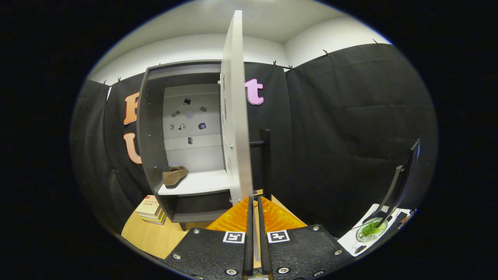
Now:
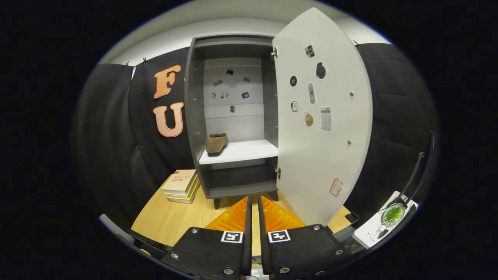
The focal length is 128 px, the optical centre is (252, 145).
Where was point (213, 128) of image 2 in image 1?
[173, 159]
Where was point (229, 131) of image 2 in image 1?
[188, 163]
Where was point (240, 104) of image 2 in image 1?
[197, 136]
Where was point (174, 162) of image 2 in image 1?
[147, 187]
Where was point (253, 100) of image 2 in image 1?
[209, 130]
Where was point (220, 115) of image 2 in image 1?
[179, 147]
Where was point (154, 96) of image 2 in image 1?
[124, 122]
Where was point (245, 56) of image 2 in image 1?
[203, 83]
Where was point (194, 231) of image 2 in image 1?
on the gripper
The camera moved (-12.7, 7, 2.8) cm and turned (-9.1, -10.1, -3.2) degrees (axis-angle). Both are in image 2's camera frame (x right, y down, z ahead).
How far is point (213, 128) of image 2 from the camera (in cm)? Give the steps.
In image 1: (173, 159)
Lens distortion: too large to triangulate
Depth ≈ 70.8 cm
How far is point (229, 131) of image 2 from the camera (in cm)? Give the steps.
In image 1: (188, 163)
Lens distortion: too large to triangulate
Depth ≈ 73.1 cm
